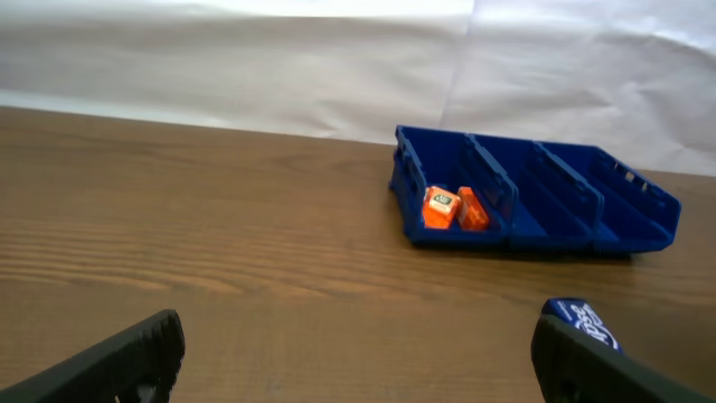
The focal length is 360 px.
Operator: What's the depth of the blue tray at (558, 241) in this frame (inches)? A rough figure will do.
Robot: 15 in
Operator: Camera distance of the spot at pixel (267, 121) (inches)? A rough figure will do.
Robot: 23 in
Operator: Along the viewing direction, how far away is the spot at pixel (604, 368) (inches)? A rough figure will do.
Robot: 3 in
Operator: Depth reading at the spot at pixel (335, 147) (inches)? A rough figure will do.
Robot: 23 in
Operator: Roughly how far is the blue tray at (558, 241) from the spot at pixel (64, 50) in the actual scene (inches)? A rough figure will do.
Robot: 28 in
Operator: Is the spot at pixel (374, 166) farther from the camera than the spot at pixel (258, 315)?
Robot: yes
